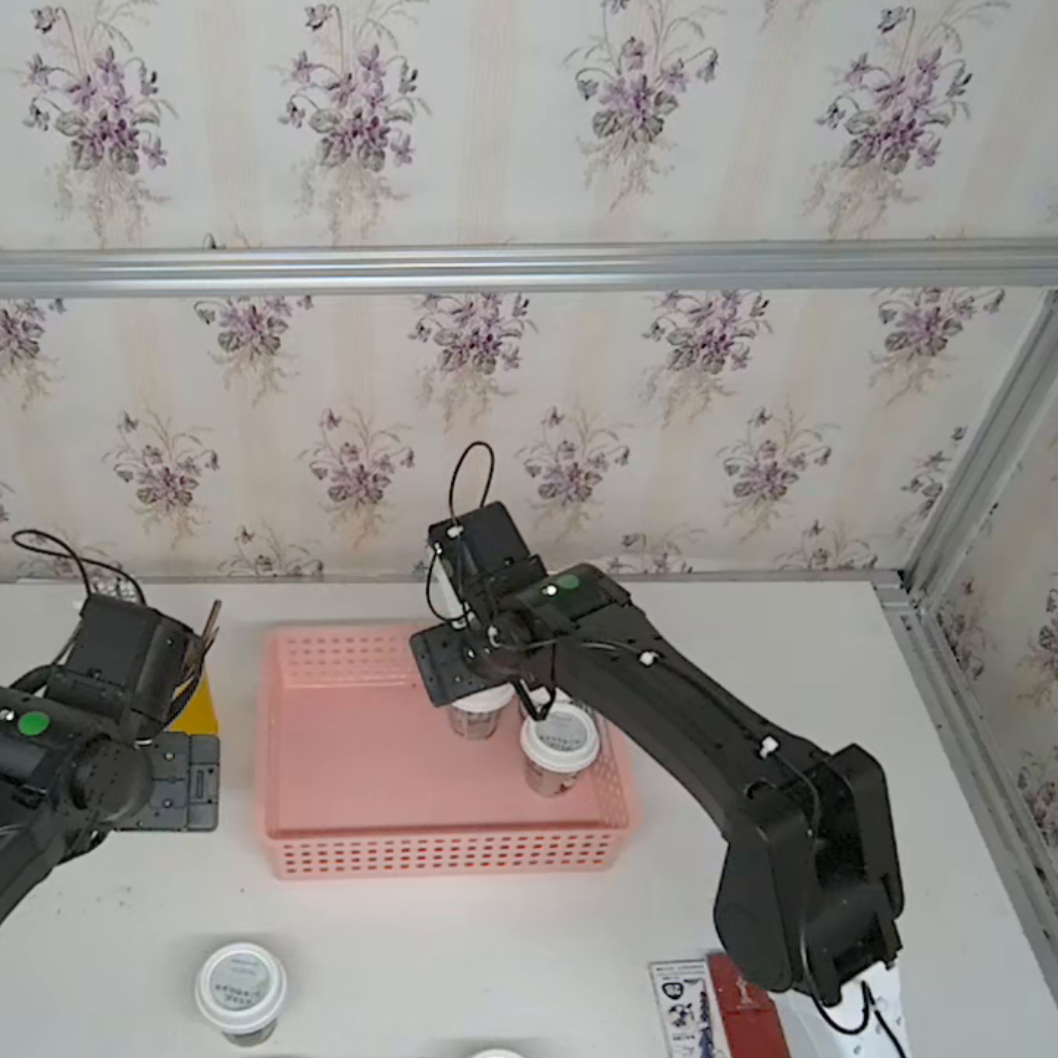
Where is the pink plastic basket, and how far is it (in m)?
(353, 786), 1.046 m
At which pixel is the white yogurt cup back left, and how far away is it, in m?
(241, 991), 0.848 m
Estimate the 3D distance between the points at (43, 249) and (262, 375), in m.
0.231
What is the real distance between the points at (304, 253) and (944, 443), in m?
0.705
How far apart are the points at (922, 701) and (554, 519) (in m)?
0.433
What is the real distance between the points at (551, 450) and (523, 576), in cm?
41.7
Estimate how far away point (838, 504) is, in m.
1.209
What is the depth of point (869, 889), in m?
0.609
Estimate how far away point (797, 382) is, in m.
1.099
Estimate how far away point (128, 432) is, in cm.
112.0
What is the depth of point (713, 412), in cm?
112.1
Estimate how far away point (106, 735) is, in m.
0.554
